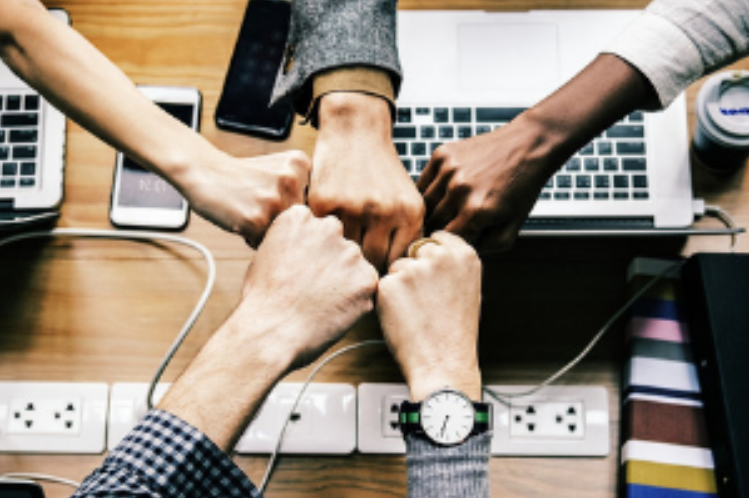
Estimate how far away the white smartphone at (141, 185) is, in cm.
102.3
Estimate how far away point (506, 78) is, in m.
0.969
